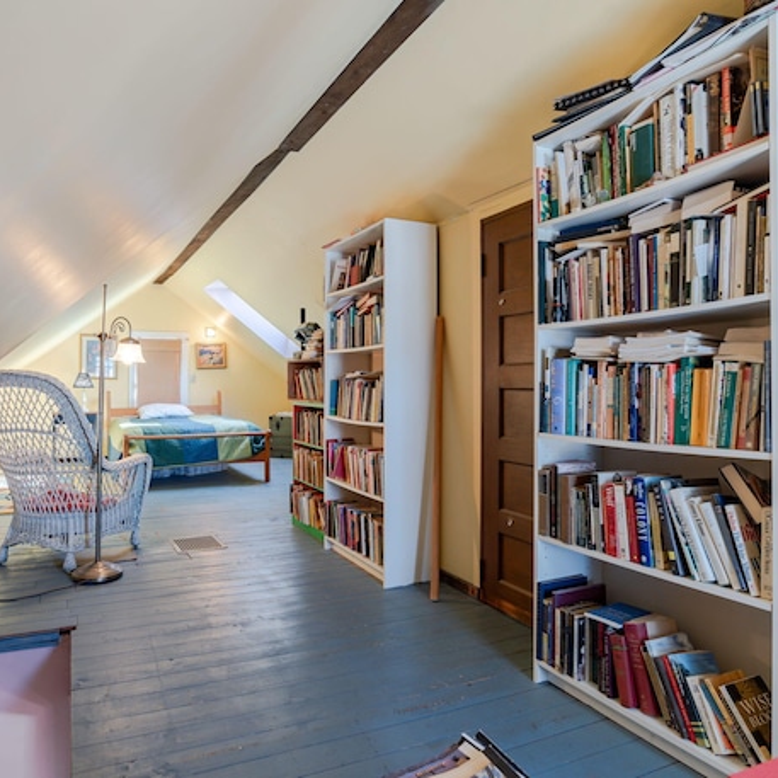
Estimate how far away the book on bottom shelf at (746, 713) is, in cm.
155.5
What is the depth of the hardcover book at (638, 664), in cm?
182.7
